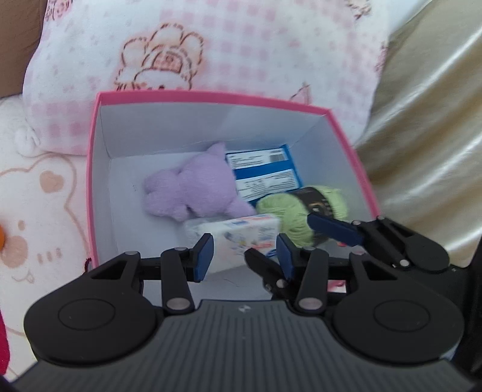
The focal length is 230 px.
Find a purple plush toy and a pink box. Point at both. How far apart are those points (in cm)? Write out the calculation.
Purple plush toy: at (203, 185), depth ≈ 22.8 cm
Pink box: at (141, 132), depth ≈ 22.2 cm
Offset in the image plane ≈ 9.0 cm
Depth offset = 22.8 - 22.2 = 0.6 cm
Total distance = √(offset in the image plane² + depth offset²) = √(9.0² + 0.6²) = 9.0 cm
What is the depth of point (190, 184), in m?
0.23
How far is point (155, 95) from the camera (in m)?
0.18
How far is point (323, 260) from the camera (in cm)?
9.0
